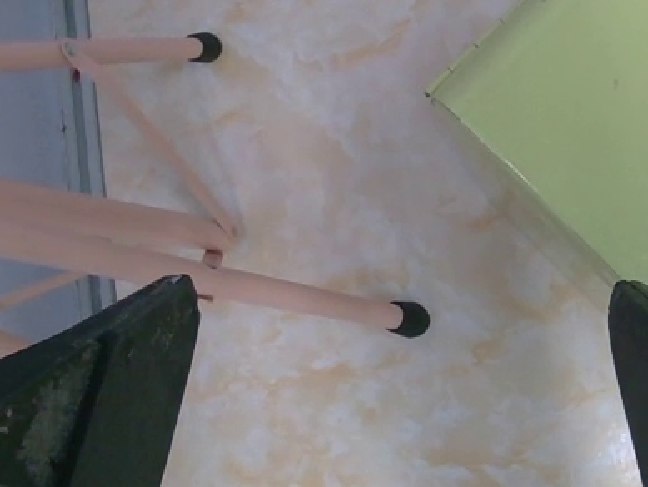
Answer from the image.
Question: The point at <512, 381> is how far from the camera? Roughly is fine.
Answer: The estimated depth of the point at <512, 381> from the camera is 15 in.

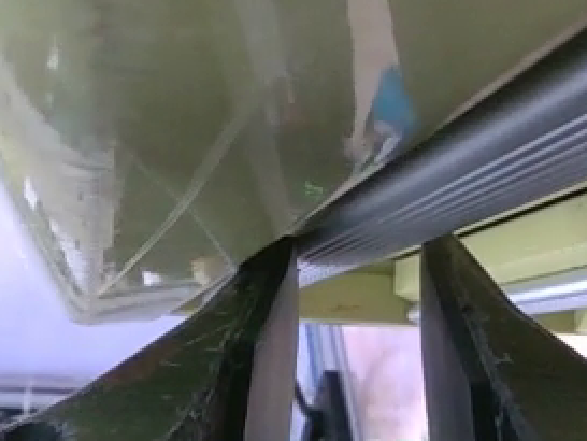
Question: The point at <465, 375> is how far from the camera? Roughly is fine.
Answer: The estimated depth of the point at <465, 375> from the camera is 4 in.

